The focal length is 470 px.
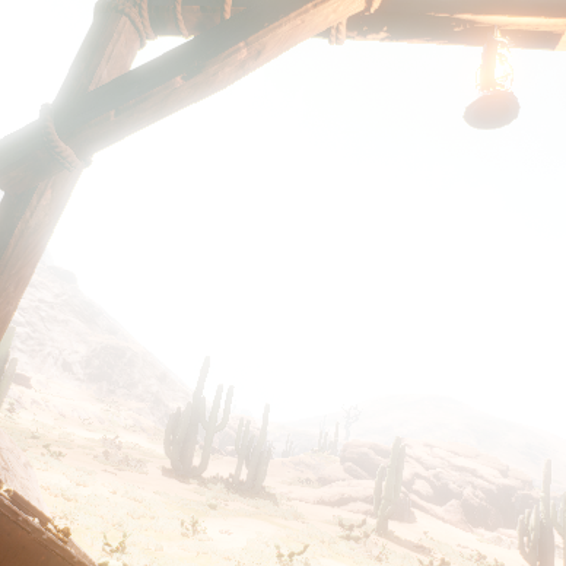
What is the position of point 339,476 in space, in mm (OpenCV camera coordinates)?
(3320, 11921, 28558)

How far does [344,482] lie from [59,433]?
1593 cm

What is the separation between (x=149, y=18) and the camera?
2.74 m

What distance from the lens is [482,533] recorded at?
80.5 ft

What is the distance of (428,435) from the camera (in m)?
80.2

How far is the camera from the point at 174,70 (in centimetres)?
225

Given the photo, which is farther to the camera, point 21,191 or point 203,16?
point 203,16

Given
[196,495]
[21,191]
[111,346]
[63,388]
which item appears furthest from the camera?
[111,346]

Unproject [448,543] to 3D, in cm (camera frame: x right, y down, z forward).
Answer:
(659, 1057, 1907)

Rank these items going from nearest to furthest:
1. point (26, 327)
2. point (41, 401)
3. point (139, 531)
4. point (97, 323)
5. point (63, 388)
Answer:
point (139, 531) < point (41, 401) < point (63, 388) < point (26, 327) < point (97, 323)

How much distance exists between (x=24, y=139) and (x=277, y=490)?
22594mm

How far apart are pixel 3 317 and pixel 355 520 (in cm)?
1906

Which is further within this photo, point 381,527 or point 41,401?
point 41,401

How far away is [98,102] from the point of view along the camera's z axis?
87.1 inches

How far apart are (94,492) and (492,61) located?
12.4 meters

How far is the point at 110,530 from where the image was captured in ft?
29.8

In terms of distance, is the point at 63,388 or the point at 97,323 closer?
the point at 63,388

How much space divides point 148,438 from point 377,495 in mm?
19947

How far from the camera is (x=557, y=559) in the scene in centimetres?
2265

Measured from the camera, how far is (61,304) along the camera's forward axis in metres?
55.3

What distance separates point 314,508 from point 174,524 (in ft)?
36.2

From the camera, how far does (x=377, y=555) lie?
41.2 ft

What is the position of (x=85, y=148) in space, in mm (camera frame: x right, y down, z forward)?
(-984, -661, 2257)
